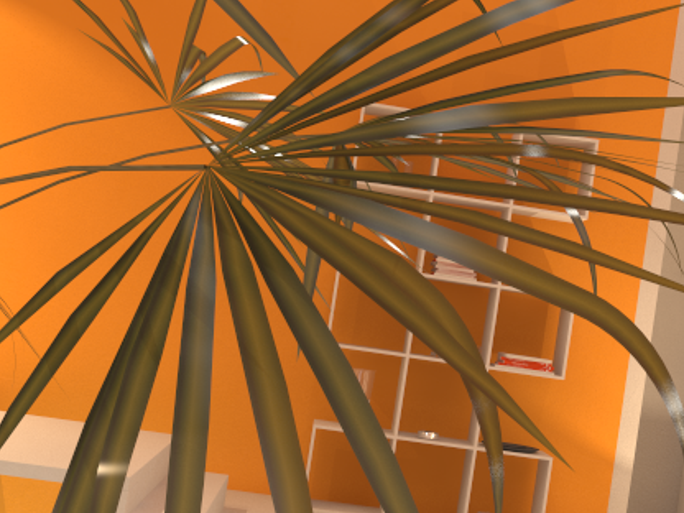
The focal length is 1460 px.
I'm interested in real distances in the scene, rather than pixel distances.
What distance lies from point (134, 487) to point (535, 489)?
8.90ft

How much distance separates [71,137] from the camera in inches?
296

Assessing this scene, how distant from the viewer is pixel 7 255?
24.6ft

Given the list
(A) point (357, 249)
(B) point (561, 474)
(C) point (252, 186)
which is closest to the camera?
(A) point (357, 249)

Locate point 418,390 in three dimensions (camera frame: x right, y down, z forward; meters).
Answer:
(0.39, 0.69, 7.48)

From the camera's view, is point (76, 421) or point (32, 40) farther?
point (32, 40)

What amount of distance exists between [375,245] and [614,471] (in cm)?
645

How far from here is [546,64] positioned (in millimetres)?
7548

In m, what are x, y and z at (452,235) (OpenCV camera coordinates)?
(0.10, -0.02, 1.26)

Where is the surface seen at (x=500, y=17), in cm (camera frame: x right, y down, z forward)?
(15, -22, 135)

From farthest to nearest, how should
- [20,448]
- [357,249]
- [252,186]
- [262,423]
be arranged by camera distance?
1. [20,448]
2. [252,186]
3. [357,249]
4. [262,423]

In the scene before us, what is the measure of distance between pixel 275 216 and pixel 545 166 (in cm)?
632

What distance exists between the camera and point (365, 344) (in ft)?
24.6

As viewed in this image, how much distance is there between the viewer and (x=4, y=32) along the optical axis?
7.53 m

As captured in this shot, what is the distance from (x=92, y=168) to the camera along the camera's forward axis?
1.56m

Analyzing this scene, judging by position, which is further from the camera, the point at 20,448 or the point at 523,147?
the point at 20,448

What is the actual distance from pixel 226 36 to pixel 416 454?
2.34 meters

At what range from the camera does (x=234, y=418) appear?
7.47 meters

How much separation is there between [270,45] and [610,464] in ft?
18.8

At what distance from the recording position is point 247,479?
746cm

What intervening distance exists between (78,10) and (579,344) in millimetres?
3063

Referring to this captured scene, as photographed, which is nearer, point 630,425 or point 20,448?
point 20,448

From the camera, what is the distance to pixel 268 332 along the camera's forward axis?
119cm
